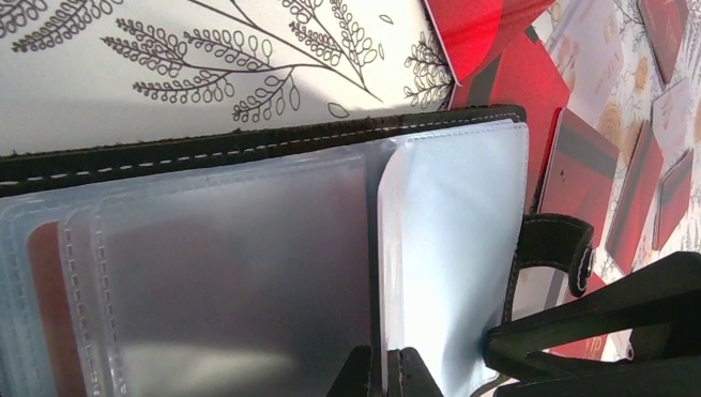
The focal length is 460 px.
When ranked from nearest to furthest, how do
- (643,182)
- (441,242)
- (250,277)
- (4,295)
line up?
(4,295), (250,277), (441,242), (643,182)

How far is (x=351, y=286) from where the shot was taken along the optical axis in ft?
0.355

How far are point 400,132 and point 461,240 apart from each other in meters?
0.040

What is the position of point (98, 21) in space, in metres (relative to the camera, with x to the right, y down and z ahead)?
(-0.039, -0.027, 0.074)

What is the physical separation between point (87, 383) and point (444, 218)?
0.089 m

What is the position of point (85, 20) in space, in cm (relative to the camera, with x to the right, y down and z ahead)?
(-4.0, -2.7, 7.3)

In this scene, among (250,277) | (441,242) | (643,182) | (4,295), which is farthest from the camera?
(643,182)

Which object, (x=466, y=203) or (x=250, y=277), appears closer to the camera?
(x=250, y=277)

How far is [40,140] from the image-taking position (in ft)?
0.235

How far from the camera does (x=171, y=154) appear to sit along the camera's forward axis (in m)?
0.082

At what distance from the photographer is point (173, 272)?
3.18 inches

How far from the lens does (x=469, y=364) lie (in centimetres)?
15.3

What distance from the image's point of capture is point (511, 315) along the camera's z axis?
0.573 feet

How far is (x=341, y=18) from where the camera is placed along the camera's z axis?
10.6 centimetres

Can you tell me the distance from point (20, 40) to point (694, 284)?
0.181 meters

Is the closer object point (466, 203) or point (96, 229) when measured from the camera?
point (96, 229)

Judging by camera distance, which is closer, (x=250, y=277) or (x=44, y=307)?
(x=44, y=307)

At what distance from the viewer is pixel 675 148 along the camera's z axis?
32.3 centimetres

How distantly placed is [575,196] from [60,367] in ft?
0.650

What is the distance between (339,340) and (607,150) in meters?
0.186

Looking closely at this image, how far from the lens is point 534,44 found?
0.159 m

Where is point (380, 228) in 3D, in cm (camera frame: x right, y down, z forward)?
(0.7, 0.7, 11.1)

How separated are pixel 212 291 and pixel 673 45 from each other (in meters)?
0.322
